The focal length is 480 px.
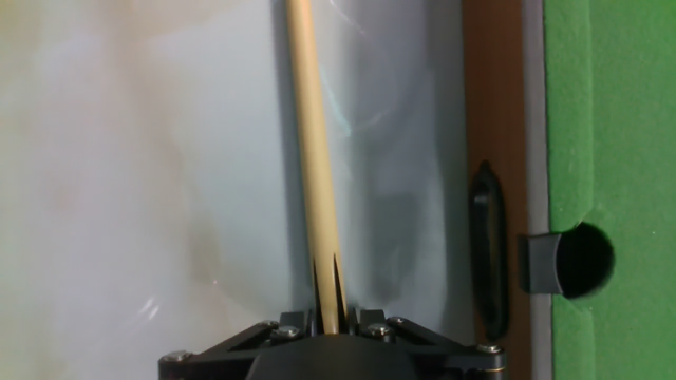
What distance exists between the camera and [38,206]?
0.816 ft

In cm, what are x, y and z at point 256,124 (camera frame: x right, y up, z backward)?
(-4.5, 3.2, -25.1)

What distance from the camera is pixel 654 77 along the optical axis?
0.20m

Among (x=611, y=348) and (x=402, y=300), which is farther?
(x=402, y=300)

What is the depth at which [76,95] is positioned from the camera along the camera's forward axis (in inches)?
9.66

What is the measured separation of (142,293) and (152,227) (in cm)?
3.6

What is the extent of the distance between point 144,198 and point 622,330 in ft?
0.78

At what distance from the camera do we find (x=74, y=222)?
250mm

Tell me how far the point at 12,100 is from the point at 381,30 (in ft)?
0.63

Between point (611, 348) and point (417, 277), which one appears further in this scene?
point (417, 277)

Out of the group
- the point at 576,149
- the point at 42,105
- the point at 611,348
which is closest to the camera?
the point at 576,149

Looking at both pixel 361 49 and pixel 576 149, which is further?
pixel 361 49

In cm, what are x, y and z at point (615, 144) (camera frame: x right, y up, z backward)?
(11.7, 1.8, -20.5)

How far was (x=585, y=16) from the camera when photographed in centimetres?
18.5

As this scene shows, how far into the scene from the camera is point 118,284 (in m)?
0.25

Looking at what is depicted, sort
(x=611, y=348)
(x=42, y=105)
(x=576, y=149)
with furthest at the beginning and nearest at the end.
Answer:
(x=42, y=105) → (x=611, y=348) → (x=576, y=149)

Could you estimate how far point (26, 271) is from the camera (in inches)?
9.89

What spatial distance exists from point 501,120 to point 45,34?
0.746ft

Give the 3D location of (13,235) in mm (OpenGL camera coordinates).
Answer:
(-171, -26, -249)

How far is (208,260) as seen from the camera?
255 mm

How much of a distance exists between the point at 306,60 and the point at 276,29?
25 mm

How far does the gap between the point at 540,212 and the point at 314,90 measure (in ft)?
0.40

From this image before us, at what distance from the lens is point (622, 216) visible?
208mm
